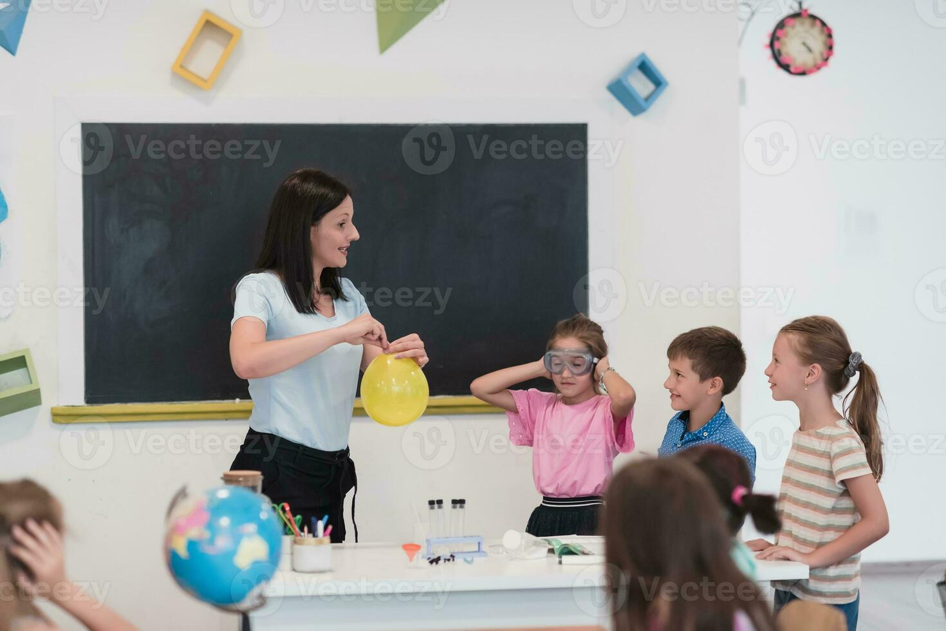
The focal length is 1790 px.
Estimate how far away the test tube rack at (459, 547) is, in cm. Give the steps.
Edge pixels: (425, 552), (486, 552)
Actual size ≈ 13.7 cm
Size in pixels = 486 - 425 = 61 px
Depth = focal length * actual size / size in pixels = 1790 * 13.7 / 61 = 402.0 cm
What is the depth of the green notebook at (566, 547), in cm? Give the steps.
Edge pixels: (547, 543), (593, 553)
Actual size ≈ 10.5 cm
Size in pixels = sqrt((593 - 547)^2 + (553 - 543)^2) = 47 px
Depth = focal length * actual size / size in pixels = 1790 * 10.5 / 47 = 399.9 cm
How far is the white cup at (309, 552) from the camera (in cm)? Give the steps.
Edge pixels: (291, 554), (332, 554)
Actual size ≈ 8.5 cm
Size in pixels = 332 - 291 = 41 px
Depth = focal length * actual size / size in pixels = 1790 * 8.5 / 41 = 371.1 cm
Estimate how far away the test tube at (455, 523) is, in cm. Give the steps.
Edge pixels: (455, 498), (453, 542)
Actual size ≈ 10.4 cm
Size in pixels = sqrt((455 - 453)^2 + (542 - 498)^2) = 44 px
Depth = focal length * actual size / size in pixels = 1790 * 10.4 / 44 = 423.1 cm
